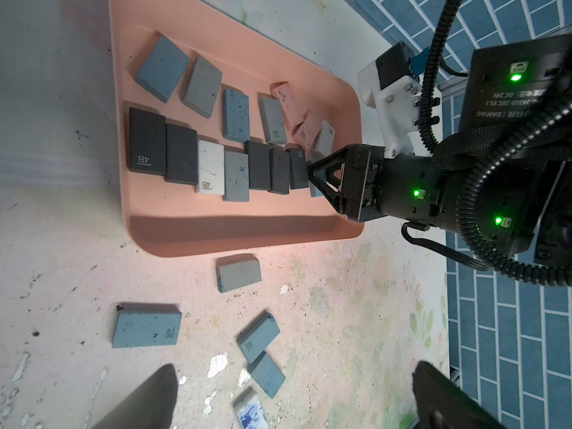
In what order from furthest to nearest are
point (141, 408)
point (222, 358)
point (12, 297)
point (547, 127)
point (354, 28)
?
point (354, 28) → point (222, 358) → point (12, 297) → point (547, 127) → point (141, 408)

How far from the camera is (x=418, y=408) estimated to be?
8.1 centimetres

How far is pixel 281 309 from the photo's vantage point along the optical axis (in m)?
0.279

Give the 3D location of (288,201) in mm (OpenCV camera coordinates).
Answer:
(3, -14, 293)

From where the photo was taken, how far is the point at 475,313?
619mm

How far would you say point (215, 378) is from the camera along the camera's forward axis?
226 millimetres

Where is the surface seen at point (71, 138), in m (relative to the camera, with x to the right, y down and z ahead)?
(-0.150, -0.050, 0.178)

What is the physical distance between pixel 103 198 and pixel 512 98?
25.8 centimetres

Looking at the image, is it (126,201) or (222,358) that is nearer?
(126,201)

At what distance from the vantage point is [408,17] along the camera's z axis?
0.474m

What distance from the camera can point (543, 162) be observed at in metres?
0.126

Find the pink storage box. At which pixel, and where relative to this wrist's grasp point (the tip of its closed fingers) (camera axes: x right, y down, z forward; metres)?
(219,237), offset (-0.068, -0.034, 0.145)

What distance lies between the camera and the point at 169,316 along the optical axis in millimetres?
198

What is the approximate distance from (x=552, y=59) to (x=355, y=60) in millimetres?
343

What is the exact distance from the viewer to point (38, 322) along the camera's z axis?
0.159 meters

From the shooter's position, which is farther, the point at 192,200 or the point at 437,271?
the point at 437,271

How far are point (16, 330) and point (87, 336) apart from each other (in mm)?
37

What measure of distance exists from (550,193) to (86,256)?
0.966 feet
